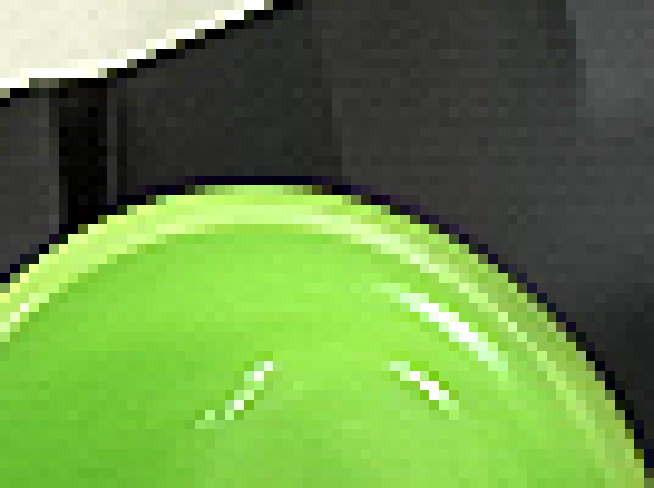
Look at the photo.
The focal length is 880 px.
depth of the bright green bowl at (268, 453)
Reply in plain English.
=> Seen from the camera, the bright green bowl at (268, 453) lies at a depth of 18.0 cm.
If you measured straight from point (209, 73) to the bright green bowl at (268, 453) with a ruler, what would you get? Reply in plain English.
=> The segment joining point (209, 73) and the bright green bowl at (268, 453) has a length of 43.8 cm.
Compute the depth of point (590, 278) in camera coordinates. Reply in plain English.
=> Point (590, 278) is at a depth of 39.5 cm.
Let me know the depth of point (522, 4). Reply in plain English.
=> The distance from the camera to point (522, 4) is 42.8 cm.
Tell me how far into the scene point (209, 73) sits, measured from the camera. Reply in plain English.
=> The camera is separated from point (209, 73) by 58.7 cm.
